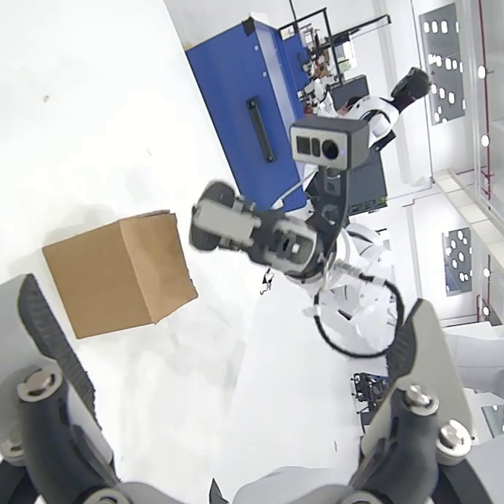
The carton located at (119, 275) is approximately 11 centimetres in width.
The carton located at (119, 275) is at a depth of 26 centimetres.
